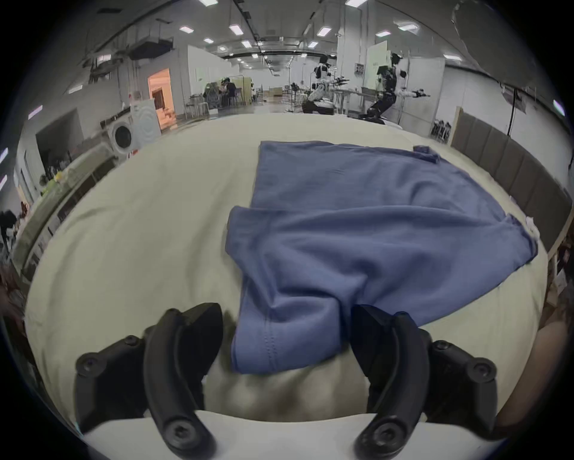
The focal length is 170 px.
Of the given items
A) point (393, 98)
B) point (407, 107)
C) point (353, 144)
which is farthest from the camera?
point (407, 107)

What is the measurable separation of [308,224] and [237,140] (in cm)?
33.5

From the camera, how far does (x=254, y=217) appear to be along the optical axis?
0.517 feet

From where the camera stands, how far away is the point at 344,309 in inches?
4.73

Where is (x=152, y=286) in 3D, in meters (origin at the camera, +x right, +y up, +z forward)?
(-0.110, -0.046, 0.105)

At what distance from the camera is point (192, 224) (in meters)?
0.16

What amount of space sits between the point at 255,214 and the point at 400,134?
0.87 meters

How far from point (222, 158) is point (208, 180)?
3.39 inches

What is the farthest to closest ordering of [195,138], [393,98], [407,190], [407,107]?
[407,107] → [393,98] → [195,138] → [407,190]

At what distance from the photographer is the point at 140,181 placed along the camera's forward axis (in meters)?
0.24

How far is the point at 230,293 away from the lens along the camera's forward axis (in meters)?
0.11

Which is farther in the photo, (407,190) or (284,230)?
(407,190)

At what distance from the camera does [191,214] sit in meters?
0.17

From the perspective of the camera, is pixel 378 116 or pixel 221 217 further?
pixel 378 116

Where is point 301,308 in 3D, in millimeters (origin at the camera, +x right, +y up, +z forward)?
(11, -57, 115)

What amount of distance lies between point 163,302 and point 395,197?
0.895 ft

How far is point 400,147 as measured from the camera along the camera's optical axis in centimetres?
41.5

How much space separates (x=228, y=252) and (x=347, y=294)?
0.10 meters

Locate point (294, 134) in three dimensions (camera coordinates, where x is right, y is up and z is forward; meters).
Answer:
(0.021, 0.255, 0.404)

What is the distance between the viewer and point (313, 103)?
305.5cm

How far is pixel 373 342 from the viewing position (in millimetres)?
85

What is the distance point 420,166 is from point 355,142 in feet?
0.58

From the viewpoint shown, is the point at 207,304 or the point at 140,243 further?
the point at 140,243
